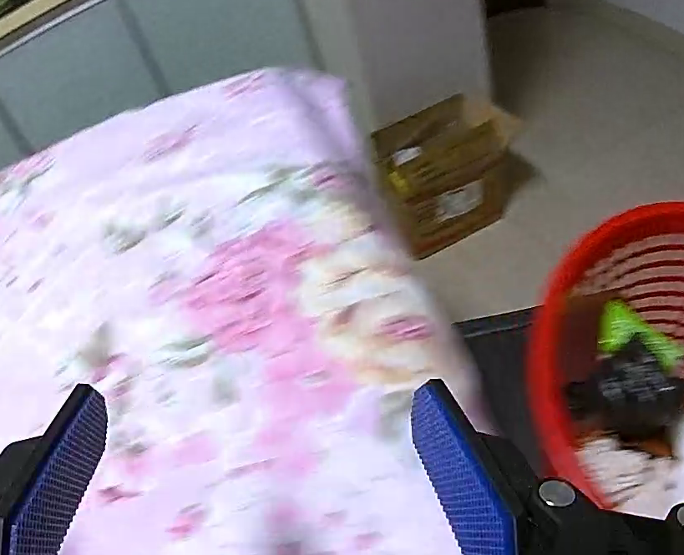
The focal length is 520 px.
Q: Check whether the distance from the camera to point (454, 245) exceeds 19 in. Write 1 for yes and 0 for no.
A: 1
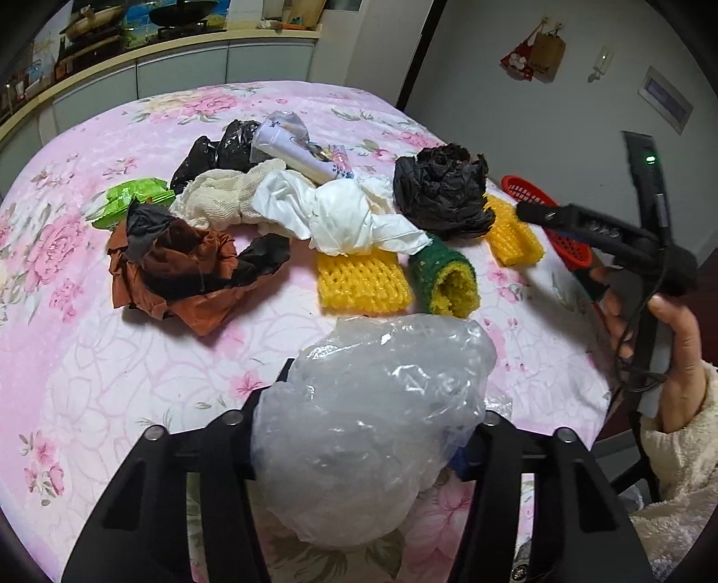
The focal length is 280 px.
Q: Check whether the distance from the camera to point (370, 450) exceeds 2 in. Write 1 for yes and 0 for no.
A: 1
